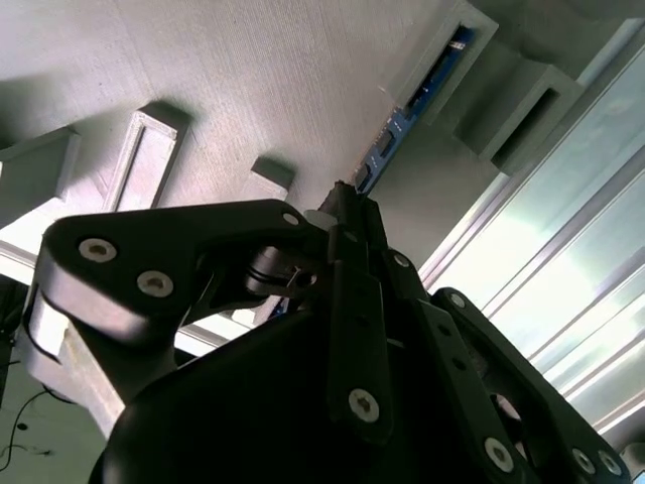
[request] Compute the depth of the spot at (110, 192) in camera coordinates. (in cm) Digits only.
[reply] 16
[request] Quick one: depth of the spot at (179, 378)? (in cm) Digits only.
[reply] 6
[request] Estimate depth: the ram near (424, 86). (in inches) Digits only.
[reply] 5
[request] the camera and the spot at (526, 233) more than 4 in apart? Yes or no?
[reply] yes
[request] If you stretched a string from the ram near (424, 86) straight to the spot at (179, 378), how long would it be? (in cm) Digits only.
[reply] 11
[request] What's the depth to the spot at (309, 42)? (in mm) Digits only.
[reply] 143
